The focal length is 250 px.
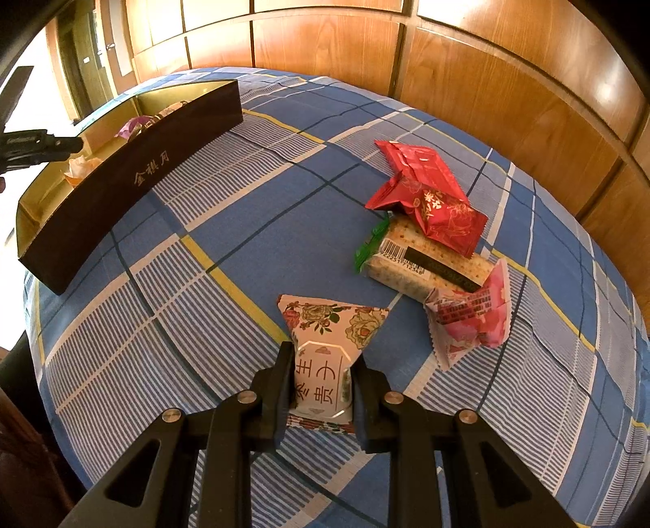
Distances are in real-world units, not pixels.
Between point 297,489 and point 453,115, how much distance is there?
1.555 feet

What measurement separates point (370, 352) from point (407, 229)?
7.9 centimetres

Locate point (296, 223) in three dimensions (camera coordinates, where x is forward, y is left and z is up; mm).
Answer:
(163, 16, 40)

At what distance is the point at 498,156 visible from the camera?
252 millimetres

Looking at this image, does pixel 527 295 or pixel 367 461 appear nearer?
pixel 367 461

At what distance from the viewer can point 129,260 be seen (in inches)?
5.45

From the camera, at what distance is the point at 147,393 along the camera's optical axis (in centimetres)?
10.1

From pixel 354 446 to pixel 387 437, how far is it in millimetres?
46

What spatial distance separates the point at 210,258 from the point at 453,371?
0.160 meters

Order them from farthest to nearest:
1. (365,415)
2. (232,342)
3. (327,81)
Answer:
(327,81), (232,342), (365,415)

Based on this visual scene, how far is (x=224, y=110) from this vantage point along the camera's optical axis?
0.663ft

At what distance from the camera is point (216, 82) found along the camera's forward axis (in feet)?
0.664

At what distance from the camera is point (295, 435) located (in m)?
0.100

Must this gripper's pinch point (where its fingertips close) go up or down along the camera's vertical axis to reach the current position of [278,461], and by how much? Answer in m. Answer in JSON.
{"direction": "down", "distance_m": 0.045}

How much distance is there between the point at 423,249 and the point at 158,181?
225 mm

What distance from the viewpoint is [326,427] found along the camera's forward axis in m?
0.099

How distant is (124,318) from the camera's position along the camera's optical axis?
119mm

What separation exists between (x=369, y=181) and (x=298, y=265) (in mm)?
102

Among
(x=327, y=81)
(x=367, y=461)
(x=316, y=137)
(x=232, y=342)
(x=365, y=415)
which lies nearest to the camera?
(x=365, y=415)

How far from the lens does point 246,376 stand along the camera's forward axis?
0.113 m

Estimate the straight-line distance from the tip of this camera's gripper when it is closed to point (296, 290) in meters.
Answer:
0.038

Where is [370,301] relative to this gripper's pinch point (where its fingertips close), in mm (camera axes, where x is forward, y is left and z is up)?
(10, -27, 27)

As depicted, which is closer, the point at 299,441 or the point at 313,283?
the point at 299,441

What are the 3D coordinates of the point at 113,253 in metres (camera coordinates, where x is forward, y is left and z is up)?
(0.140, 0.157, 0.024)

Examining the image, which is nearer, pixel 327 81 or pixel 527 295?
pixel 527 295

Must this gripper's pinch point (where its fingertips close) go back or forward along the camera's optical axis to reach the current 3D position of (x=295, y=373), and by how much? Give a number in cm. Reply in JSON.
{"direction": "back", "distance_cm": 3.6}

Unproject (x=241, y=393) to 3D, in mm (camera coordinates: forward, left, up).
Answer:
(77, 27, -38)
